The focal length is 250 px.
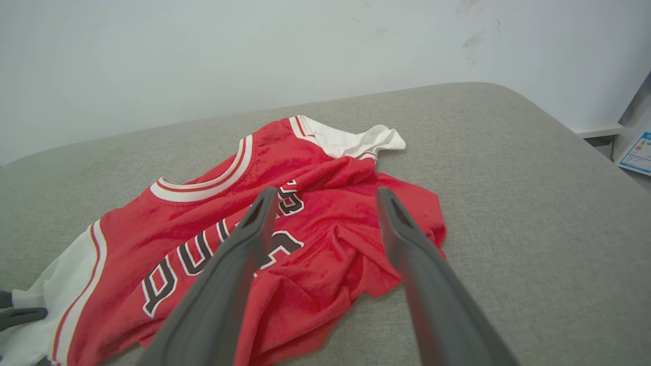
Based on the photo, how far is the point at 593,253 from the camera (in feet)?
0.61

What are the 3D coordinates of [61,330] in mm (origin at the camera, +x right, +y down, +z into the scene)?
(-213, 122, 187)

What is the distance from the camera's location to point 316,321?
16.5 centimetres

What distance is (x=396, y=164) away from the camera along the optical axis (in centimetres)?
28.8

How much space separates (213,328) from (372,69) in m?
0.62

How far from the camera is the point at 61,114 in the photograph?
0.64 metres

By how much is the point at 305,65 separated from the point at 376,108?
0.26 meters

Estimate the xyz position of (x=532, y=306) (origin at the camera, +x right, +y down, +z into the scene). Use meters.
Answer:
(0.146, 0.089, 0.168)

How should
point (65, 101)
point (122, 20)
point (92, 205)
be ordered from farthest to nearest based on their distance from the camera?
point (65, 101), point (122, 20), point (92, 205)

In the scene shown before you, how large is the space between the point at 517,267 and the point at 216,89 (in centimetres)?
65.9

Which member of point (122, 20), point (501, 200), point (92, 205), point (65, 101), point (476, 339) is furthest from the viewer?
point (65, 101)

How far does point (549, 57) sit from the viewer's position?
0.57 meters

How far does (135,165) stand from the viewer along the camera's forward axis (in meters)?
0.37

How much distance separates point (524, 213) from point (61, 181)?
0.62 m

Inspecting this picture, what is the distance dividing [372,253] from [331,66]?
1.663 ft

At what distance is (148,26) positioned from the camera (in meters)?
0.51

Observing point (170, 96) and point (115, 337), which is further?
point (170, 96)

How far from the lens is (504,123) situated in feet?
1.07

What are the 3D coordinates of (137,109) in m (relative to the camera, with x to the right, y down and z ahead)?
(-0.489, -0.186, 0.636)

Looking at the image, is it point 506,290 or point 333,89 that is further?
point 333,89

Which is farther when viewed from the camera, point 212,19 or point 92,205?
point 212,19

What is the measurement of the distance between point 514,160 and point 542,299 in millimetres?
159

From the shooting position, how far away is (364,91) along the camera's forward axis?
620 millimetres
